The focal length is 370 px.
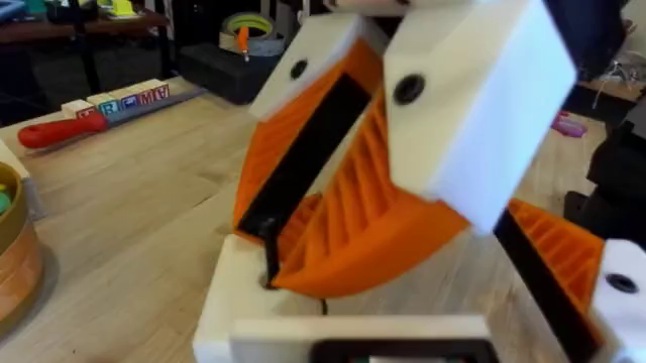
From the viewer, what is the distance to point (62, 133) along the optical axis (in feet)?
1.556

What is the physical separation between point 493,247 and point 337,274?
37.3 centimetres

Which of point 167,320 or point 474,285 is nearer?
point 167,320

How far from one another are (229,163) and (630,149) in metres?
0.448

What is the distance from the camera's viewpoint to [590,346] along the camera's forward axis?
8.1 cm

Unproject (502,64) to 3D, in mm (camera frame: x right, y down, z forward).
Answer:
(50, -33, 100)

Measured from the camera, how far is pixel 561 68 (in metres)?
0.113

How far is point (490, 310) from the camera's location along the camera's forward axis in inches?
13.95

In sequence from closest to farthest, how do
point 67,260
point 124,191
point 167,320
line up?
point 167,320 → point 67,260 → point 124,191

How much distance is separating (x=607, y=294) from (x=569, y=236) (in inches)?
0.85

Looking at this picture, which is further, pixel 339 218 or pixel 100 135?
pixel 100 135

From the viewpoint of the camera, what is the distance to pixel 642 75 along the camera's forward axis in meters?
1.364

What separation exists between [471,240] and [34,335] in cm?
42.9

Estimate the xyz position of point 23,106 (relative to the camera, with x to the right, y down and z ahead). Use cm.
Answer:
(-104.8, -27.9, 129.9)

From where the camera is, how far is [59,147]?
0.484 meters

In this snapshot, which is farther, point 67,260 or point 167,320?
point 67,260

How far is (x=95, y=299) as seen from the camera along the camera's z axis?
31.1cm

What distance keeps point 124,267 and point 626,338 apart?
36.3 centimetres

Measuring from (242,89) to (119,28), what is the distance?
1.018 metres

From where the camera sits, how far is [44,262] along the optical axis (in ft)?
1.101

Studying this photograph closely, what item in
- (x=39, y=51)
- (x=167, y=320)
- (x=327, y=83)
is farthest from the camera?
(x=39, y=51)

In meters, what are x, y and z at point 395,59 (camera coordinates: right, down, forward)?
(0.025, -0.043, 0.125)

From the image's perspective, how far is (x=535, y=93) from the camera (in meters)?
0.110
